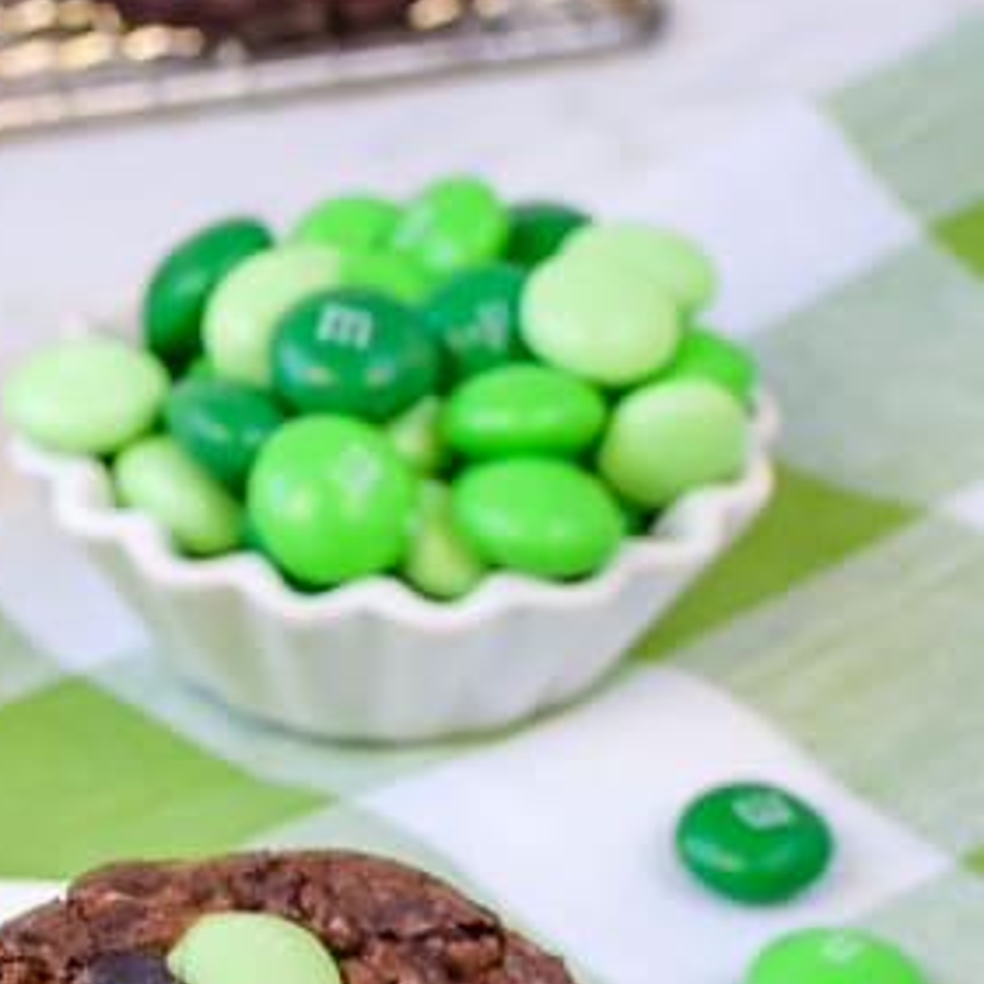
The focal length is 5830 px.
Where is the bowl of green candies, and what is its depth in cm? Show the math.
Position in the image: (400, 456)
Opposite edges: (36, 477), (772, 428)
Size in pixels = sqrt((772 - 36)^2 + (477 - 428)^2) = 738 px
Actual size: about 6.3 cm
Depth = focal length * actual size / size in pixels = 5830 * 6.3 / 738 = 49.8 cm
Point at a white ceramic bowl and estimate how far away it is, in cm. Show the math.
Position in the image: (393, 625)
Opposite edges: (141, 618), (765, 506)
Size in pixels = sqrt((765 - 141)^2 + (618 - 506)^2) = 634 px
Actual size: about 5.4 cm
Depth = focal length * actual size / size in pixels = 5830 * 5.4 / 634 = 49.7 cm
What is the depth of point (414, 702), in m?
0.502
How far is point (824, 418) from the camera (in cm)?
54.8
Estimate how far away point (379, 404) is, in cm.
49.1
